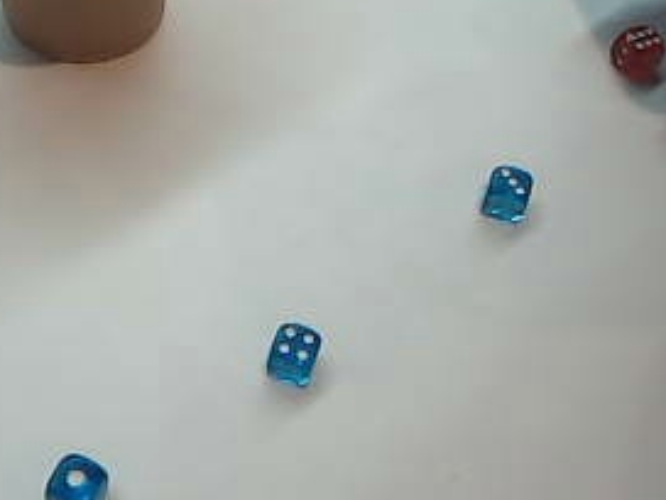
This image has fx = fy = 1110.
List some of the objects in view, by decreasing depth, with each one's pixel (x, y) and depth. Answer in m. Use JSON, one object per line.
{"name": "blue die", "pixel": [508, 194], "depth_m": 0.313}
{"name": "blue die", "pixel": [295, 349], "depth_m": 0.280}

